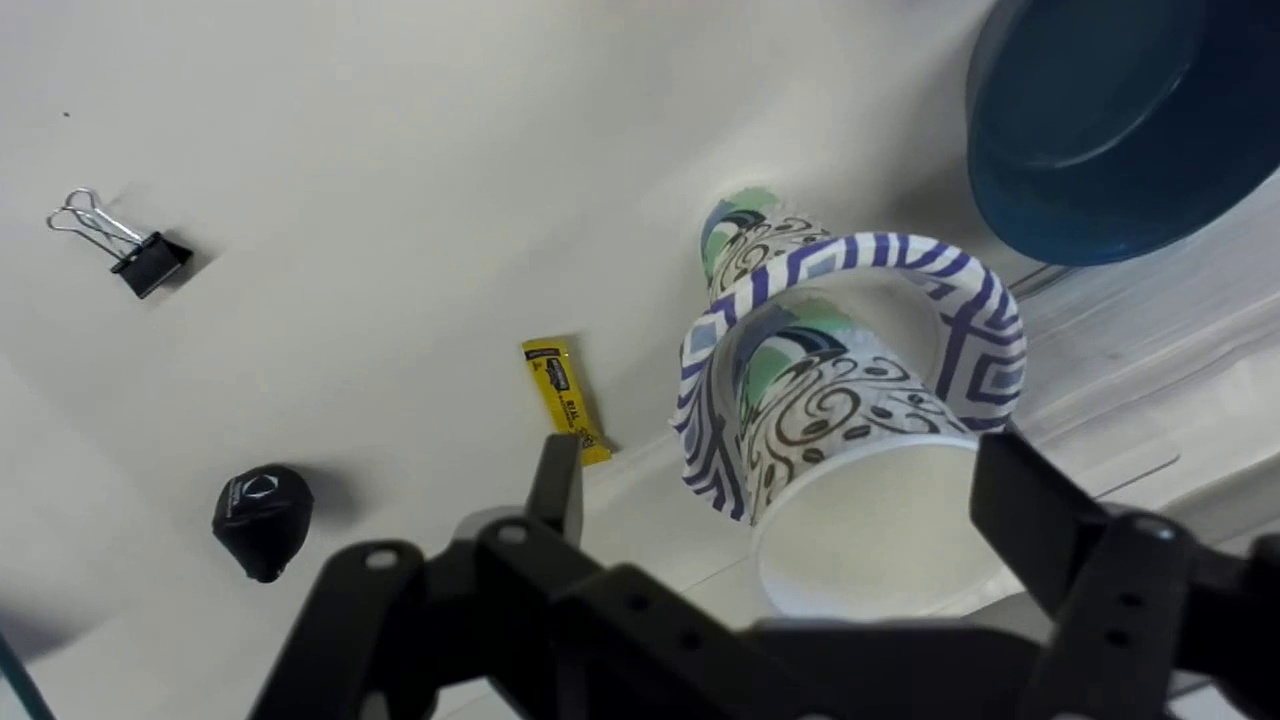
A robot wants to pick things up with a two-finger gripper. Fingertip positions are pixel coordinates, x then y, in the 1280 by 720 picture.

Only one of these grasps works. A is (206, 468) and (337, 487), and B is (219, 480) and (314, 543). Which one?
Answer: B

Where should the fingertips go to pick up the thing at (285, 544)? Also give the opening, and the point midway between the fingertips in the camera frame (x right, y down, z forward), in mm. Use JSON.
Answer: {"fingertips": [[200, 498], [327, 525]], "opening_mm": 75, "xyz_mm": [-241, 94, 467]}

